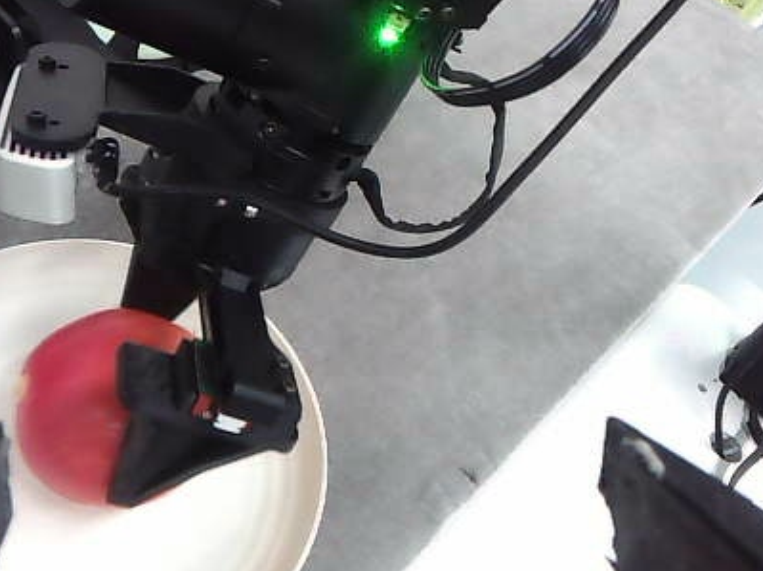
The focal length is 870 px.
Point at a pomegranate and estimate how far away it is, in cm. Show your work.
Location: (62, 409)
Edge pixels: (44, 481), (127, 309)
Size in pixels = sqrt((127 - 44)^2 + (481 - 309)^2) = 191 px
Real size ≈ 7.2 cm
Depth = focal length * real size / size in pixels = 870 * 7.2 / 191 = 32.8 cm
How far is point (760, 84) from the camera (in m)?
0.78
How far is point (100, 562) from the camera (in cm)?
35.4
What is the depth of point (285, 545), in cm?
36.9
